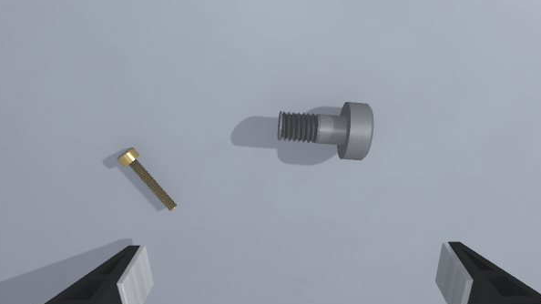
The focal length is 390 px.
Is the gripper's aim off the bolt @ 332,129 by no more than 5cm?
Yes.
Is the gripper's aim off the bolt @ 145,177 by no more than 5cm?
No.
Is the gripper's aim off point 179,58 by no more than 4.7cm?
No.
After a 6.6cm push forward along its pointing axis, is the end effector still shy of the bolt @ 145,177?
Yes.
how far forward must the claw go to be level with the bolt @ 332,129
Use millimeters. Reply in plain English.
The forward distance from the fingertips along the approach axis to the bolt @ 332,129 is 90mm.
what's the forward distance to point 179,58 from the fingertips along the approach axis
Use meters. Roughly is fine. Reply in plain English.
The fingertips would draw even with point 179,58 after a forward move of 0.11m.
